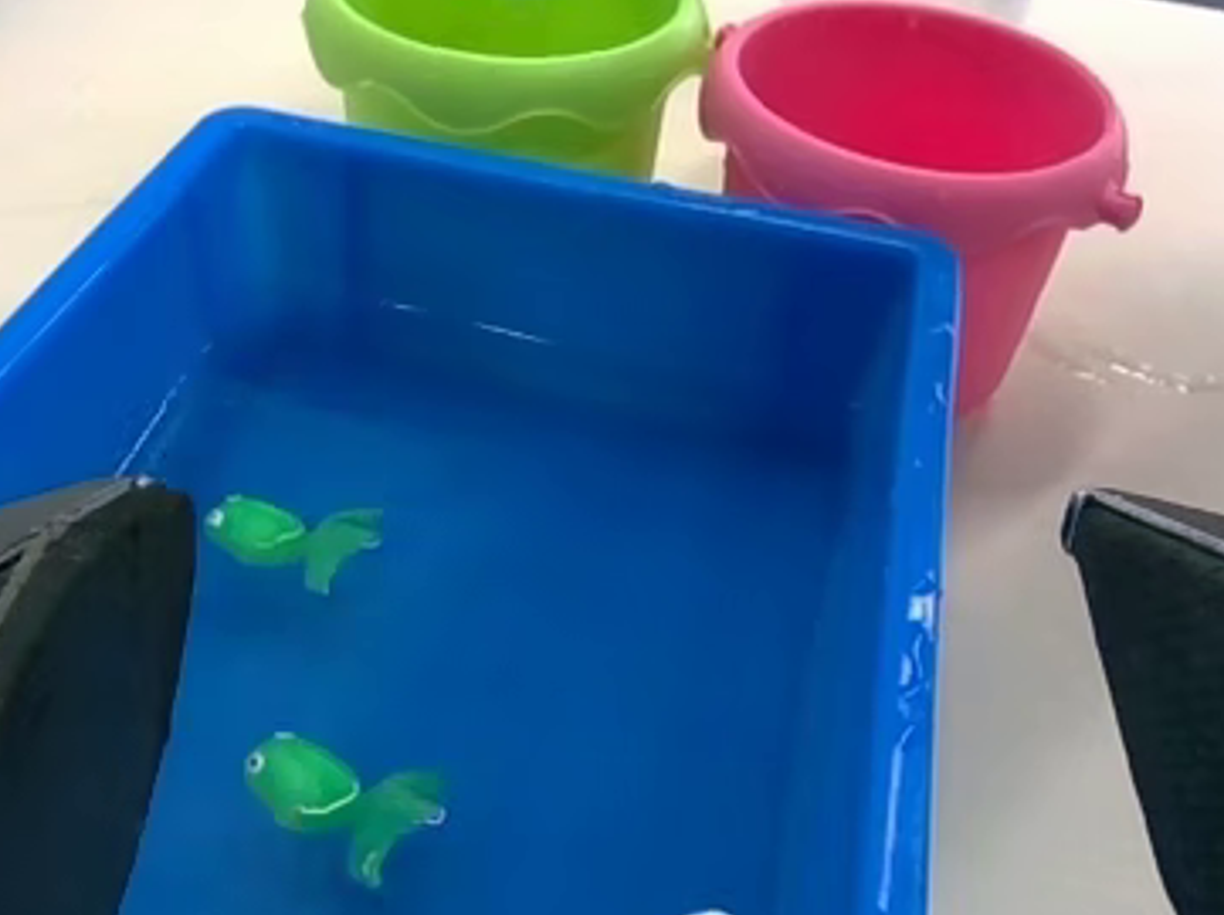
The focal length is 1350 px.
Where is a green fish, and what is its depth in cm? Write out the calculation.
Pixel: (310, 791)
Edges: (273, 736), (406, 835)
Size in the image = √((406 - 273)² + (835 - 736)²) = 166 px
True size ≈ 3.2 cm
Distance from the camera = focal length × true size / size in the image = 1350 × 3.2 / 166 = 26.0 cm
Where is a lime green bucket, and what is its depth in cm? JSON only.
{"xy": [557, 72], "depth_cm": 33.8}
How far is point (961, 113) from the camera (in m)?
0.392
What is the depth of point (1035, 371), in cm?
40.5
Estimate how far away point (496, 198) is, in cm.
32.4
